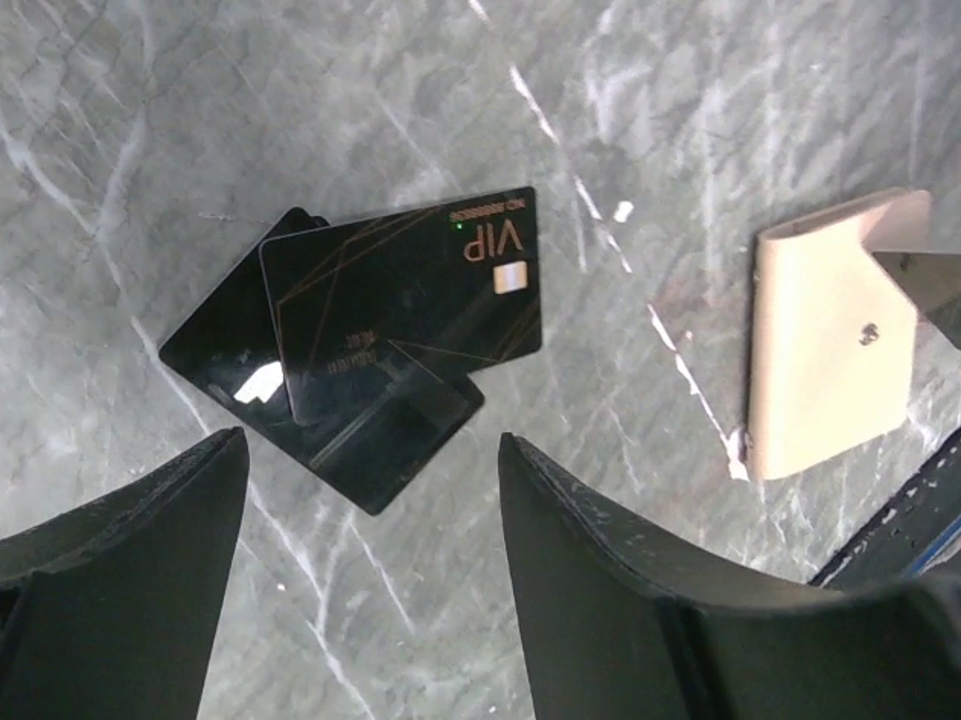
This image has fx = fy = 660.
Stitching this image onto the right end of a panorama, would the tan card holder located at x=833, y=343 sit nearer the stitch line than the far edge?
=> no
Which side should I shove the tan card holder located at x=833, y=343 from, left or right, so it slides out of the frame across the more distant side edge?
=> right
